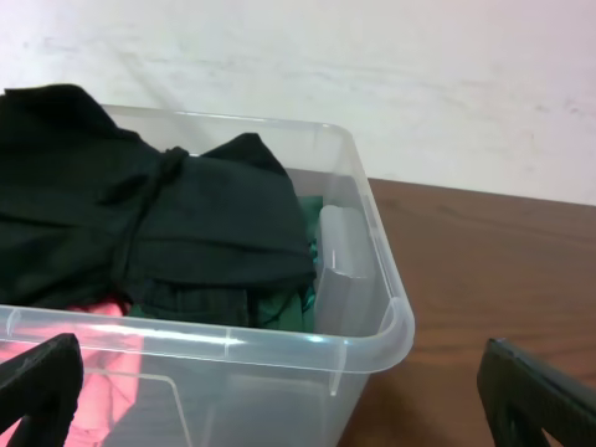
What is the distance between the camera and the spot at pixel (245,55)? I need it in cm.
51.9 centimetres.
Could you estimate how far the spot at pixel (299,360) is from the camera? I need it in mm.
It's about 130 millimetres away.
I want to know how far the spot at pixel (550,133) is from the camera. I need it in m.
Estimated at 0.563 metres.
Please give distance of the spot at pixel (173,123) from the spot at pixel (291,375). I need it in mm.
Roughly 283 millimetres.
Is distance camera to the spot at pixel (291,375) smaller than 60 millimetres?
no
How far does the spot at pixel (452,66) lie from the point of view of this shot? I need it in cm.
Roughly 52.1 centimetres from the viewpoint.
